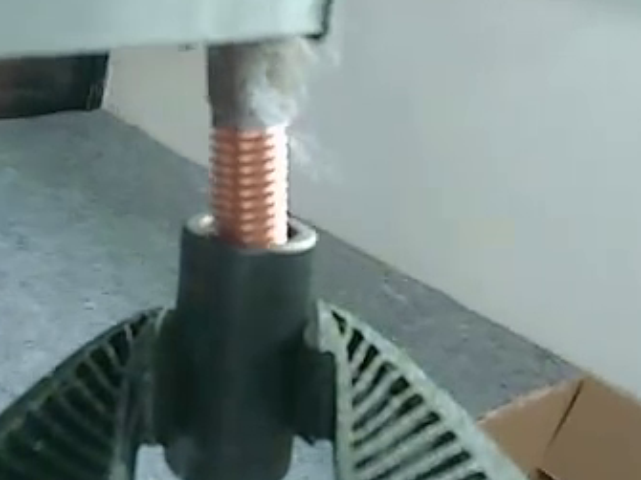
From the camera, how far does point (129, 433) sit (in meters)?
0.10

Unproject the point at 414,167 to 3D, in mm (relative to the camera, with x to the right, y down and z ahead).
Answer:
(64, -49, 586)

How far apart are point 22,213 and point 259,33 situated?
0.49 m

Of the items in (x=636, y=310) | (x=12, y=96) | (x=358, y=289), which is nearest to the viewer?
(x=636, y=310)

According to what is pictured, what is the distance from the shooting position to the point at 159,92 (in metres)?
0.74

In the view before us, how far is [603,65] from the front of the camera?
49.3cm

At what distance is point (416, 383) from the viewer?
0.352 feet

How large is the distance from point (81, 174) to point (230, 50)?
1.815ft

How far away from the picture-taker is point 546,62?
51.5 centimetres

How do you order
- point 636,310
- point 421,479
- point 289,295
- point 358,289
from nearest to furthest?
point 421,479 < point 289,295 < point 636,310 < point 358,289

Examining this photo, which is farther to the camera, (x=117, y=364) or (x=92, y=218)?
(x=92, y=218)

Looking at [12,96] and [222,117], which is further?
[12,96]

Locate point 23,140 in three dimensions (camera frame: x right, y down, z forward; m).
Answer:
(-0.239, -0.080, 0.685)

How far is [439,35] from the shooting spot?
21.98 inches

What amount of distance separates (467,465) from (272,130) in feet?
0.17

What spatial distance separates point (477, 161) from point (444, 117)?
37 millimetres

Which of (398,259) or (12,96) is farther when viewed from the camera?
(12,96)

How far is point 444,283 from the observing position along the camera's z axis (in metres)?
0.58

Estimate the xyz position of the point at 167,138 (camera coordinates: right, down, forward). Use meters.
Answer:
(-0.133, -0.088, 0.741)

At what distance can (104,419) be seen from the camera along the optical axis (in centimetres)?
10.0

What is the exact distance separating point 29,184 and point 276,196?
1.739 ft

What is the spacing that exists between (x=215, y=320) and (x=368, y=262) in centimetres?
48.9

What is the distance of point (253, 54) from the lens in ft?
0.38
